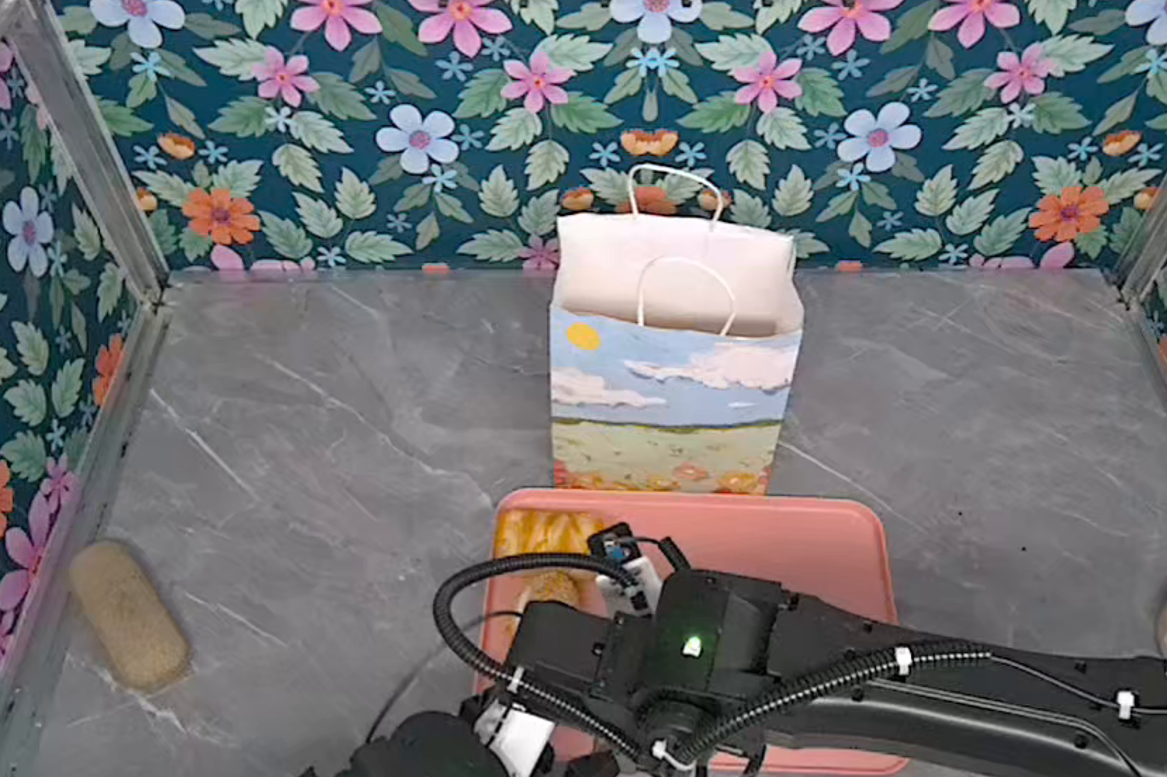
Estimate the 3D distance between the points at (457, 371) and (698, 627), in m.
0.693
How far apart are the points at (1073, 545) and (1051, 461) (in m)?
0.100
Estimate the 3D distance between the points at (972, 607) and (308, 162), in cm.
82.9
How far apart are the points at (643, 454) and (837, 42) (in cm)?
46.0
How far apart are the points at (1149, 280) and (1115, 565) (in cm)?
42.7
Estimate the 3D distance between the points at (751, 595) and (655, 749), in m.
0.087
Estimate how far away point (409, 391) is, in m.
1.131
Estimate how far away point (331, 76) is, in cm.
106.2
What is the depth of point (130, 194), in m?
1.180
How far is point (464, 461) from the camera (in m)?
1.071
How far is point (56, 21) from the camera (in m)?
1.009
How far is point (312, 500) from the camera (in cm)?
104.8
